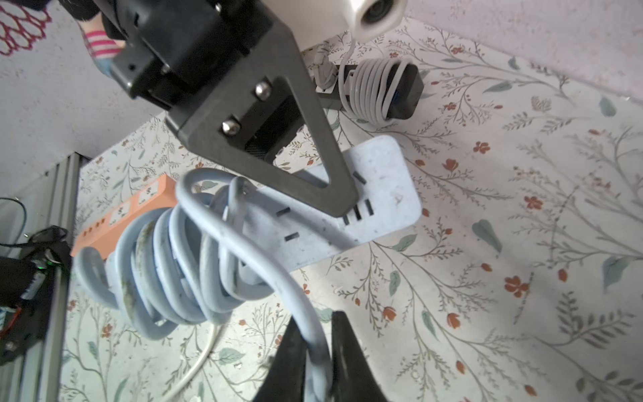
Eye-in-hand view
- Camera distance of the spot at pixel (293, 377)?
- The estimated depth of the spot at pixel (293, 377) from the camera is 0.063 m.
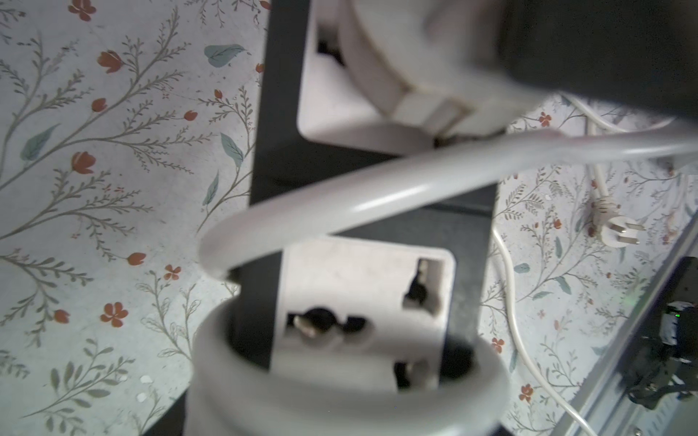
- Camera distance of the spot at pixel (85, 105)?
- The estimated depth of the spot at pixel (85, 105) from the camera is 0.175 m.
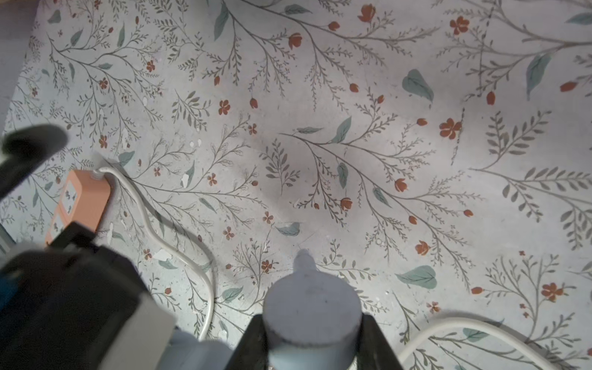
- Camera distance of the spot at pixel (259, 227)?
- The estimated depth of the spot at pixel (259, 227) from the camera is 0.283 m.
